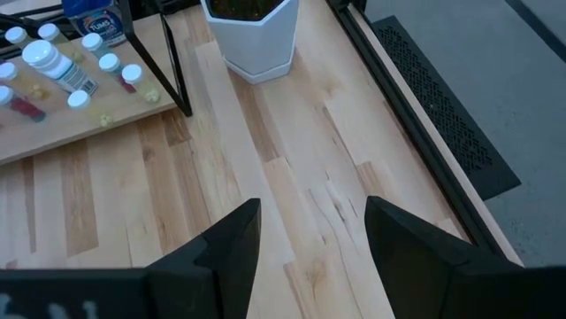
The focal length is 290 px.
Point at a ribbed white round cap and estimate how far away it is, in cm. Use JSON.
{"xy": [80, 97], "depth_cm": 37.4}
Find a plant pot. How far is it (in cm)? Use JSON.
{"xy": [256, 42], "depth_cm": 39.8}
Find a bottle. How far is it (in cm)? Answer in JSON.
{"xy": [42, 56], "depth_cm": 37.6}
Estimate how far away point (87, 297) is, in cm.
3.6
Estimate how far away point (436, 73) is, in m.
0.812
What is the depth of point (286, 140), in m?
0.453
